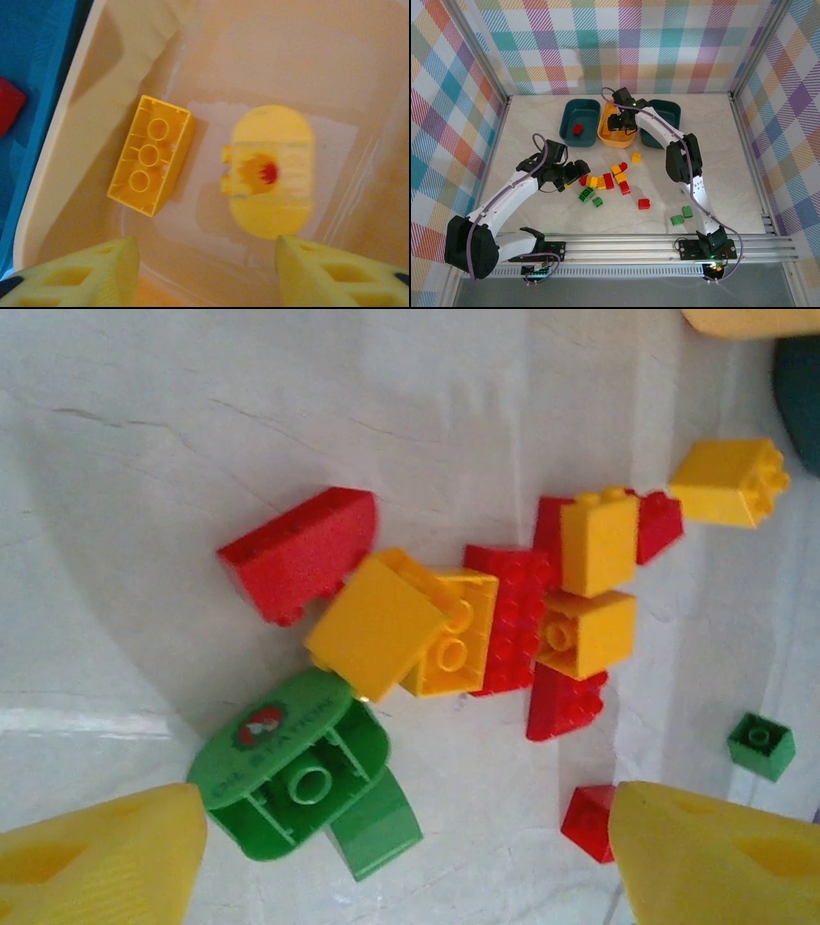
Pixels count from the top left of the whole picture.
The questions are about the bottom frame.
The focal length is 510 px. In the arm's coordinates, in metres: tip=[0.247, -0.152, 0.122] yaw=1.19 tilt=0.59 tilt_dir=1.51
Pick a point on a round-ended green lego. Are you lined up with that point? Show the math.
Round-ended green lego: pixel (288, 775)
Going straight down, the gripper lands at: (244, 651)
Error right in the image ~ -0.001 m
Error up in the image ~ -0.028 m
Image right, in the arm's axes = (cos(yaw), sin(yaw)) = (cos(1.19), sin(1.19)) = (0.372, 0.928)
Image up, in the arm's axes = (-sin(yaw), cos(yaw)) = (-0.928, 0.372)
Move = error right * image right + error up * image up = -0.001 * (0.372, 0.928) + (-0.028) * (-0.928, 0.372) = (0.026, -0.011) m
Goal = tip + move = (0.247, -0.152) + (0.026, -0.011) = (0.273, -0.163) m
Length of the move = sqrt(0.026**2 + (-0.011)**2) = 0.028 m
Lined up (within 0.02 m)? 0.028 >= 0.02, so no
